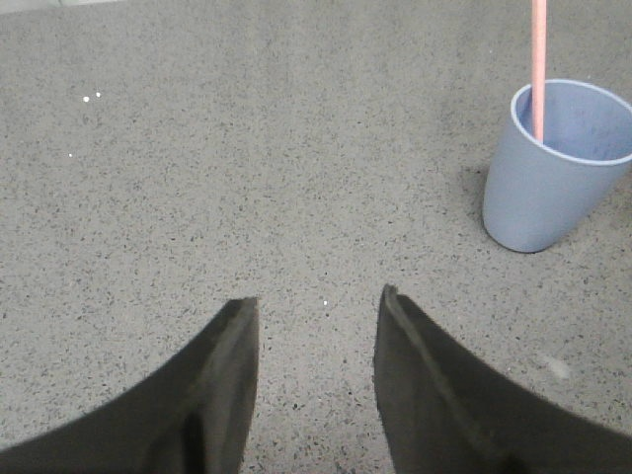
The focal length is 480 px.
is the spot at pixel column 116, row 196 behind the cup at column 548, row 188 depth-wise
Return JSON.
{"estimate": true}
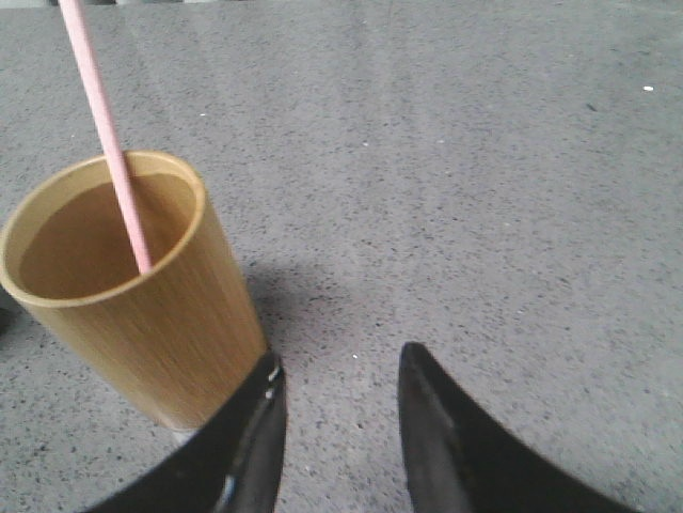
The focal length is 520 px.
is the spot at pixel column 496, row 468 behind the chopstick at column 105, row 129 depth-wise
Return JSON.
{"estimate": false}
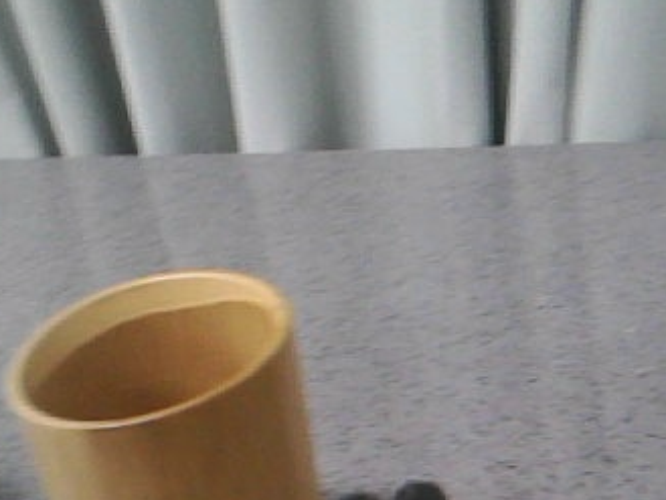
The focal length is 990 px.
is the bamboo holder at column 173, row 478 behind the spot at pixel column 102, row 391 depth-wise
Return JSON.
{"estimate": false}
